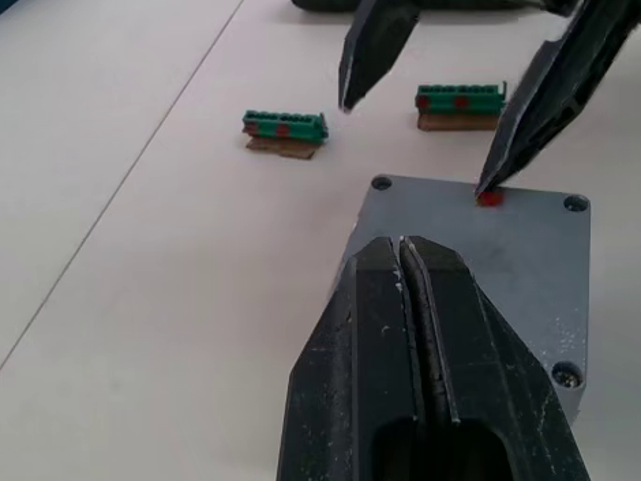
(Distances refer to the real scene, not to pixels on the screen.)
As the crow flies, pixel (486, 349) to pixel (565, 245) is 106 millimeters.
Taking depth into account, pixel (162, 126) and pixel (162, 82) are 47 millimeters apart.
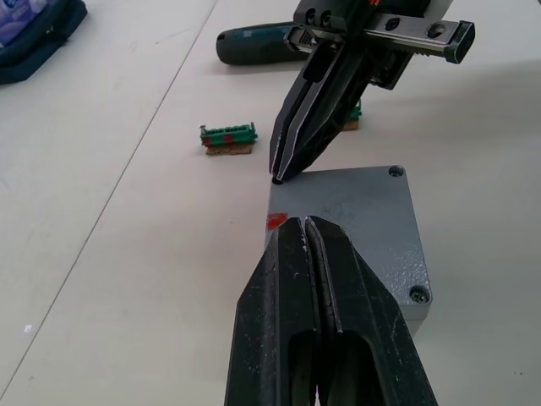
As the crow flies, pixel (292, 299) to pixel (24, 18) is 523 millimeters.
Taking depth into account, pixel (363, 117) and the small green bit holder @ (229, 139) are 103 millimeters apart.
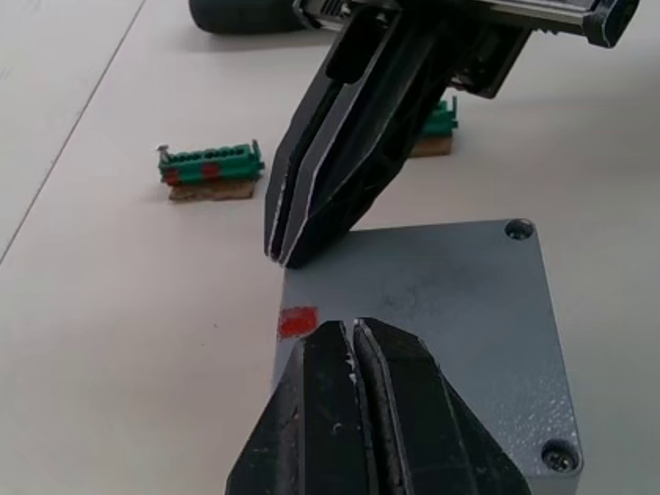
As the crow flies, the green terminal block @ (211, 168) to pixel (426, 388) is 197 millimeters.
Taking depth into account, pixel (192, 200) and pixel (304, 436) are 214 millimeters apart.
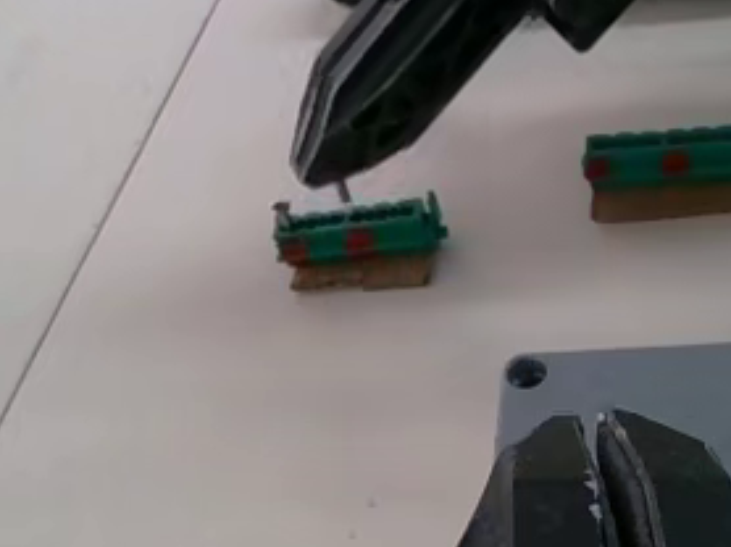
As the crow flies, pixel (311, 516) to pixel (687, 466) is 190 millimeters.
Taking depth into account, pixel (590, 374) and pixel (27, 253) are 241 millimeters apart.
